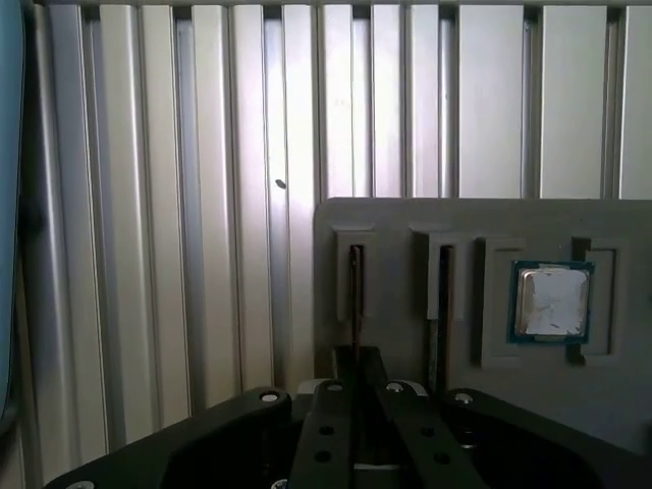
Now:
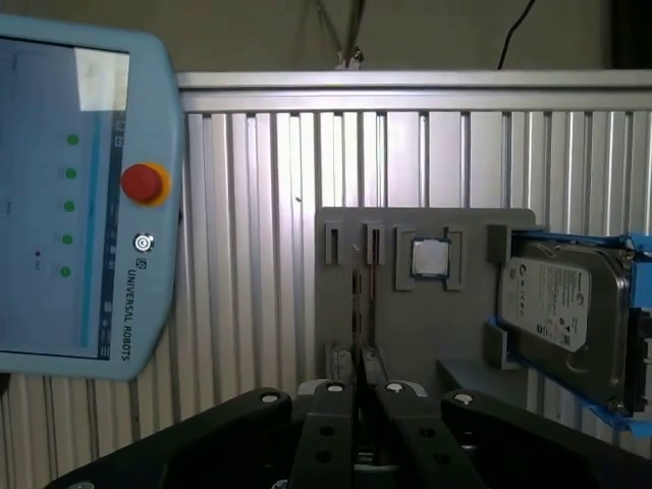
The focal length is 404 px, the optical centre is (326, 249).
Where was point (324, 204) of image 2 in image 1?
[333, 188]
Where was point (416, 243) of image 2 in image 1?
[524, 274]
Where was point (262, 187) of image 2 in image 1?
[205, 157]
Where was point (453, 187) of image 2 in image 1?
[588, 160]
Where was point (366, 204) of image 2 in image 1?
[416, 189]
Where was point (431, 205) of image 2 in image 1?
[544, 192]
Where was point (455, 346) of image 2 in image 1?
hidden
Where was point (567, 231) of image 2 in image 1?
out of view
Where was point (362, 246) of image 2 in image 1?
[411, 276]
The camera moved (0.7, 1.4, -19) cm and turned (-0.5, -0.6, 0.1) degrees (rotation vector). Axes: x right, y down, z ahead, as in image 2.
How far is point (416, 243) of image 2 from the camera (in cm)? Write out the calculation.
Same point in image 1: (524, 274)
Lens distortion: small
Corrected for the turn = (524, 274) rotated by (0.5, 0.6, -0.1) degrees = (529, 270)
Shift in x = 529 - 416 = 113 px
Pixels from centre = 529 - 326 = 203 px
Depth = (focal length · move right - pixels from centre · move ahead) / shift = (404 · 0.7 - 203 · (-19)) / 113 = (282.8 - (-3857)) / 113 = 4139.8 / 113 = 36.6 cm
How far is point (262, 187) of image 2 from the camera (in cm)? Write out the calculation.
Same point in image 1: (205, 157)
Lens distortion: small
Corrected for the turn = (205, 157) rotated by (0.5, 0.6, -0.1) degrees = (209, 154)
Shift in x = 209 - 262 = -53 px
Pixels from centre = 209 - 326 = -117 px
Depth = (focal length · move right - pixels from centre · move ahead) / shift = (404 · 0.7 - (-117) · (-19)) / (-53) = (282.8 - 2223) / (-53) = -1940.2 / (-53) = 36.6 cm
